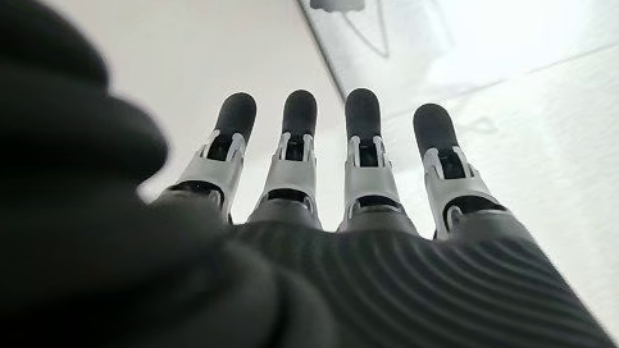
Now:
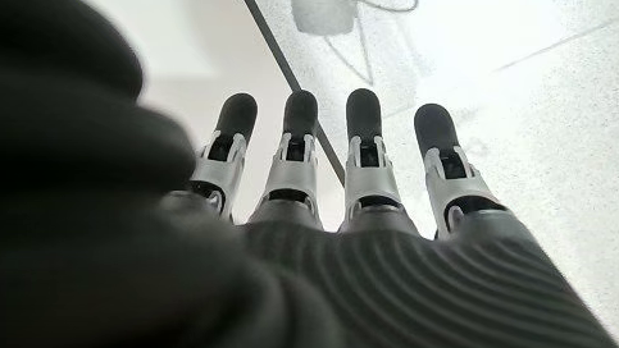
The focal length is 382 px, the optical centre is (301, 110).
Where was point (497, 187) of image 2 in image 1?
[525, 185]
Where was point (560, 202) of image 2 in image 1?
[589, 204]
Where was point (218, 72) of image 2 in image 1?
[270, 63]
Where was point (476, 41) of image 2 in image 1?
[519, 40]
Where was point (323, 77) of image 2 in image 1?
[361, 67]
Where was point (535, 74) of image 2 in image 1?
[576, 77]
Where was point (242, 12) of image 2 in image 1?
[290, 1]
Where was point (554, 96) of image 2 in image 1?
[593, 100]
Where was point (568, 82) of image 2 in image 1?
[609, 87]
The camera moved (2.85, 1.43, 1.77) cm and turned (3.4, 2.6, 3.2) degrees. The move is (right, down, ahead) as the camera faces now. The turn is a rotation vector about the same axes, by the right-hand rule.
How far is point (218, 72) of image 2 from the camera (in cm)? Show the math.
Match in image 1: (270, 63)
Lens distortion: small
With the camera's turn undone = (270, 63) rotated by (-3.4, -2.6, -3.2) degrees = (251, 88)
Shift in x = 251 − 218 = 33 px
Pixels from centre = 251 − 301 = -50 px
Depth = (focal length × move right − pixels from centre × move ahead) / shift = (382 × 2.85 − (-50) × 1.77) / 33 = (1088.7 − (-88.5)) / 33 = 1177.2 / 33 = 35.7 cm
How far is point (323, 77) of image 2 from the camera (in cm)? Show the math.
Match in image 1: (361, 67)
Lens distortion: small
With the camera's turn undone = (361, 67) rotated by (-3.4, -2.6, -3.2) degrees = (341, 87)
Shift in x = 341 − 323 = 18 px
Pixels from centre = 341 − 301 = 40 px
Depth = (focal length × move right − pixels from centre × move ahead) / shift = (382 × 2.85 − 40 × 1.77) / 18 = (1088.7 − 70.8) / 18 = 1017.9 / 18 = 56.5 cm
